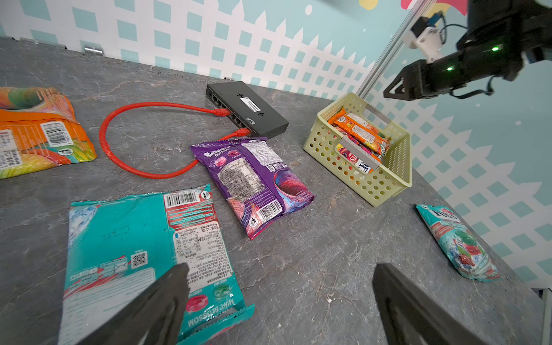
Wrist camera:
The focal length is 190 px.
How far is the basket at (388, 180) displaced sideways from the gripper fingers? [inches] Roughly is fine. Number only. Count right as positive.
+8
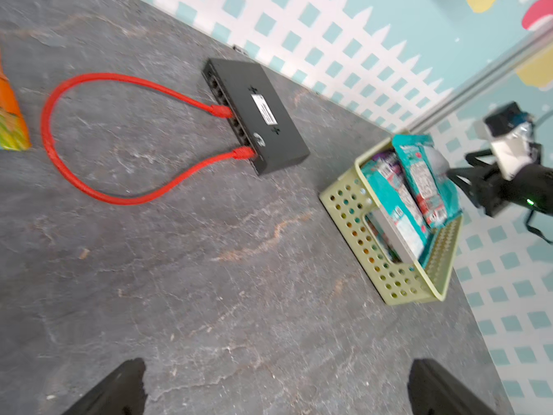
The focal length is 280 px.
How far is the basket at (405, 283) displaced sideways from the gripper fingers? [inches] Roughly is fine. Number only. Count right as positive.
+7
